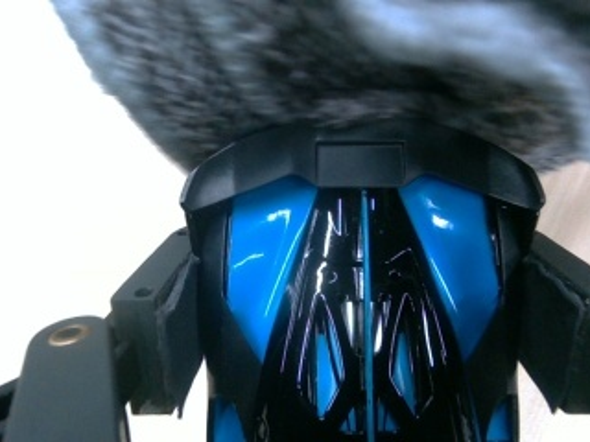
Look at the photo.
Q: I need to know if the spot at (448, 116) is closer than 1 in to the camera. (Y/N)
A: N
Q: Can you estimate how far the spot at (124, 146) is from the spot at (448, 116)? In inches, please.
A: about 7.7 in
Q: The spot at (533, 63) nearer to the lens than the spot at (124, 146)? (Y/N)
A: Y
Q: Give me the range from the camera to the spot at (480, 91). In inches, please.
A: about 3.1 in
Q: Answer this for the image: the spot at (69, 288) closer to the camera than the spot at (249, 297)? (Y/N)
A: N
